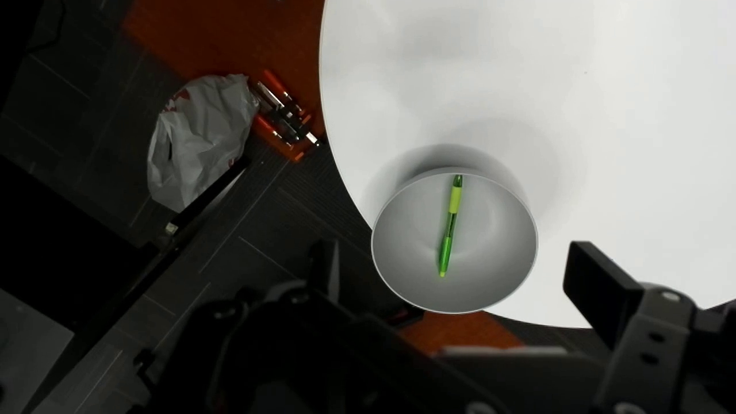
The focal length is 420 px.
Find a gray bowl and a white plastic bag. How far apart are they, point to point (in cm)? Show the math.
Gray bowl: at (494, 240), depth ≈ 49.6 cm
White plastic bag: at (205, 117), depth ≈ 103.5 cm
Gap in the image plane ≈ 61.1 cm
Depth gap = 103.5 - 49.6 = 53.9 cm
Straight-line distance = sqrt(gap in the image plane^2 + depth gap^2) = sqrt(61.1^2 + 53.9^2) = 81.5 cm
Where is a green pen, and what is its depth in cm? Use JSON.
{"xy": [445, 248], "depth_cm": 49.7}
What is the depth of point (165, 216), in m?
1.459
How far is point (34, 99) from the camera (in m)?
1.309
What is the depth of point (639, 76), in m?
0.409
